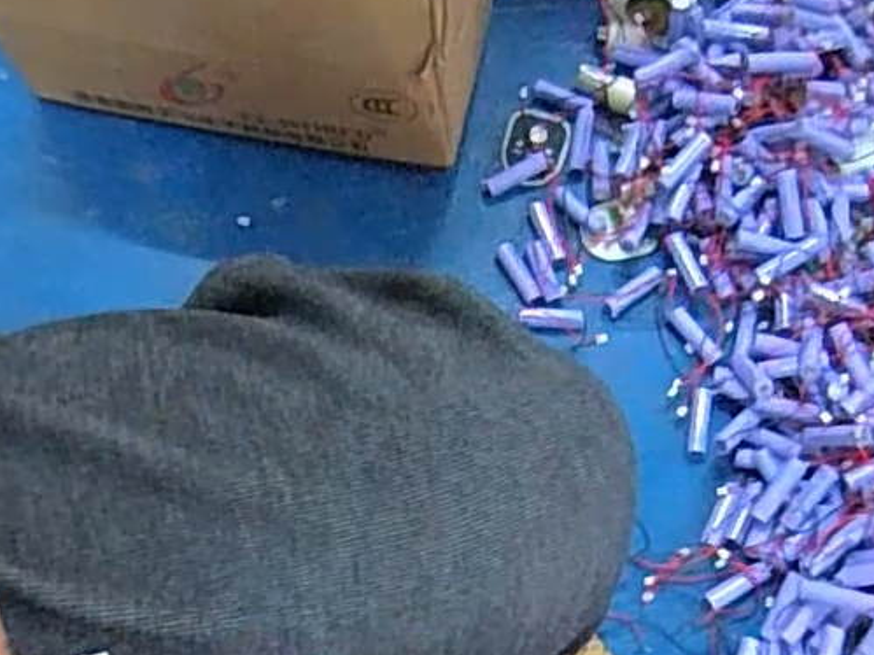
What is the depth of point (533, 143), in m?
0.79
